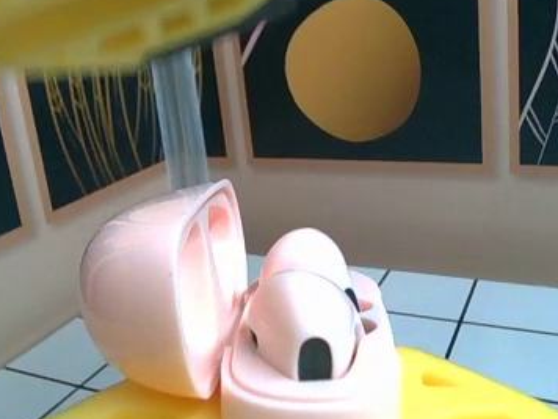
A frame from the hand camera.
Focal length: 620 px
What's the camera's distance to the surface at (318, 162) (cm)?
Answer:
81.0
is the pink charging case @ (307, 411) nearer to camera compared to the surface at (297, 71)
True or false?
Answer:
true
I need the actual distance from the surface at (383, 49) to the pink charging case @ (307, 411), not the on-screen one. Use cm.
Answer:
70.4
